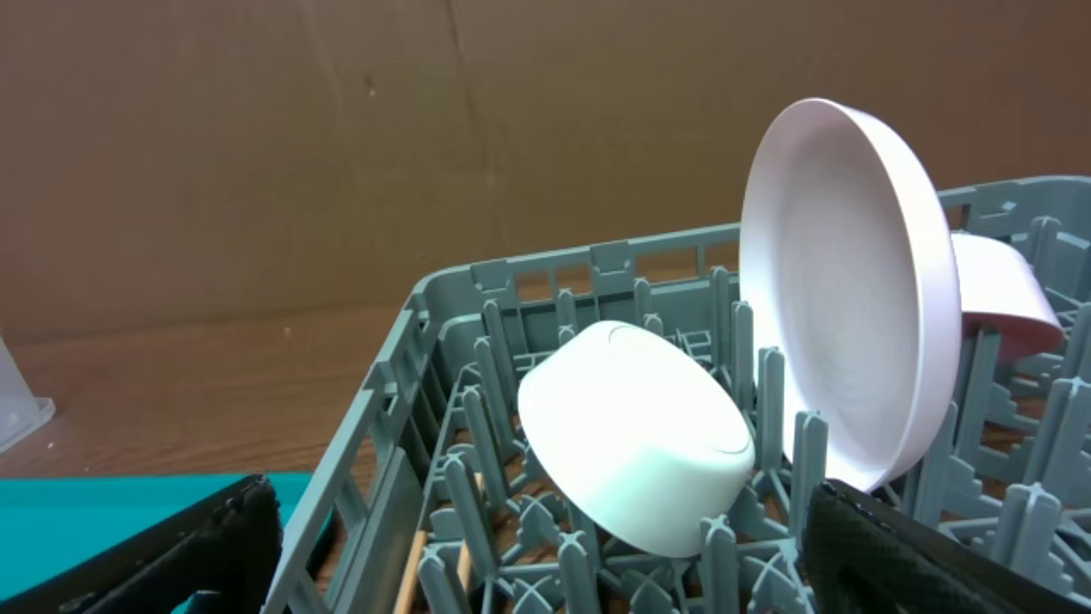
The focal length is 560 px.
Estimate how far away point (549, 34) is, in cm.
52.6
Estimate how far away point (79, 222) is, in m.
0.675
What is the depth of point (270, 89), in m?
0.576
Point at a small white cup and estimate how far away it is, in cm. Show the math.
Pixel: (634, 425)
Opposite edges: (544, 361), (727, 507)
Apparent span = √((727 − 544)² + (507 − 361)²) = 234 px
Physical span ≈ 10.3 cm
Distance = focal length × physical span / apparent span = 560 × 10.3 / 234 = 24.6 cm
